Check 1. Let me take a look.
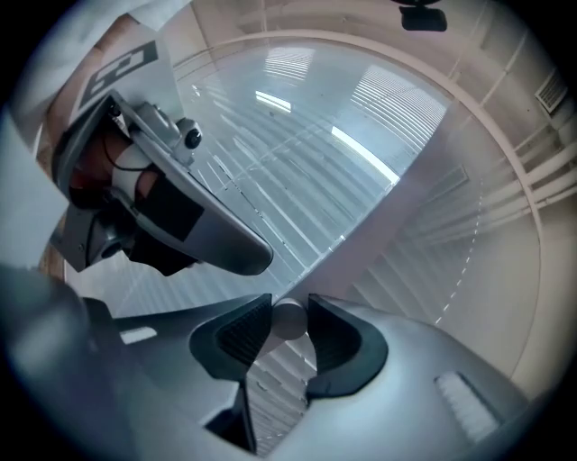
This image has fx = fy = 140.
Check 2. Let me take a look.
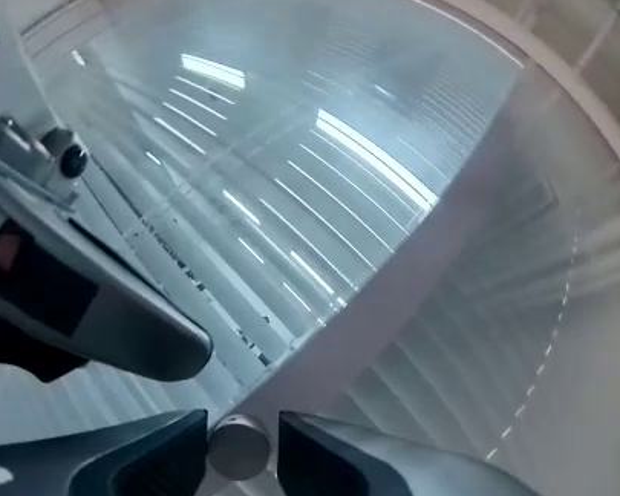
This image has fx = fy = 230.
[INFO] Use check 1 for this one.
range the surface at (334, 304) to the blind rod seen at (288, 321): 1.7 inches
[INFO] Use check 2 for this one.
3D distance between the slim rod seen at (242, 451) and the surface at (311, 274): 5.2 inches
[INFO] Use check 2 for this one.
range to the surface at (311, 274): 7.2 inches
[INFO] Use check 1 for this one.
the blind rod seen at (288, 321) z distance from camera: 3.8 inches
